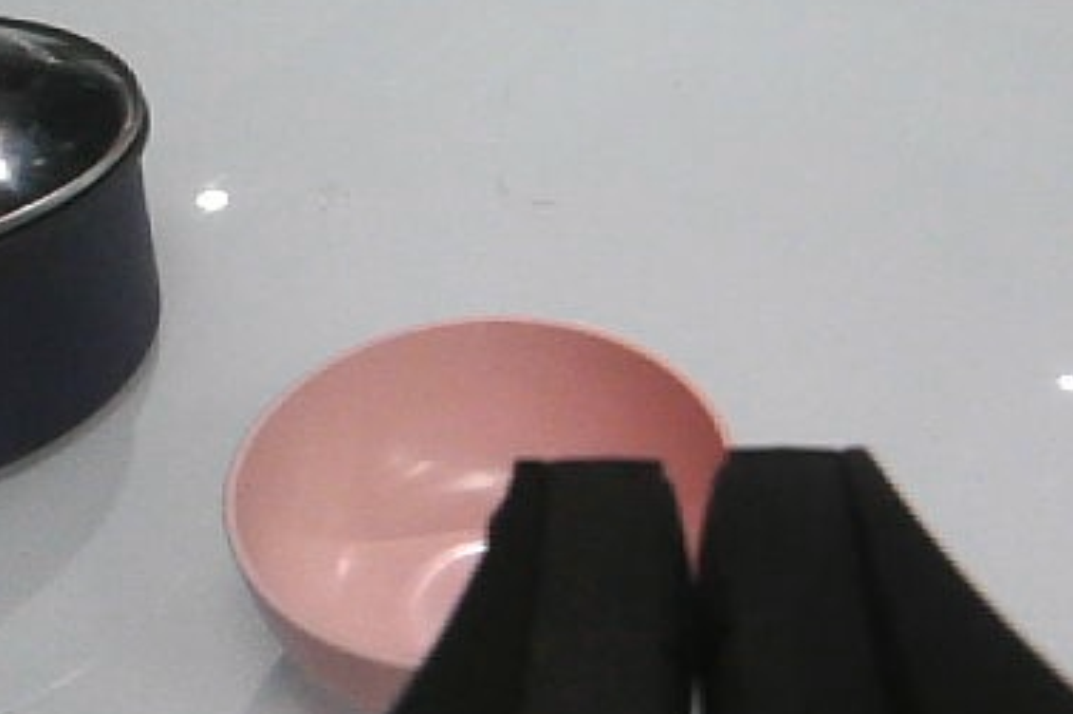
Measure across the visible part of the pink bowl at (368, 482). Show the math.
Actual size: about 13.0 cm
Edge pixels: (252, 585), (673, 371)
Apparent size = sqrt((673 - 252)^2 + (585 - 371)^2) = 472 px
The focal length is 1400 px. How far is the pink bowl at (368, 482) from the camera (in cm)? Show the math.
Depth = focal length * actual size / apparent size = 1400 * 13.0 / 472 = 38.6 cm
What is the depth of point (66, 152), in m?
0.442
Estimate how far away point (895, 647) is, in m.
0.087
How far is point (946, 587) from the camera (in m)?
0.092
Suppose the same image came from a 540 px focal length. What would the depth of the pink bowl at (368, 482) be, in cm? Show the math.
Depth = focal length * actual size / apparent size = 540 * 13.0 / 472 = 14.9 cm
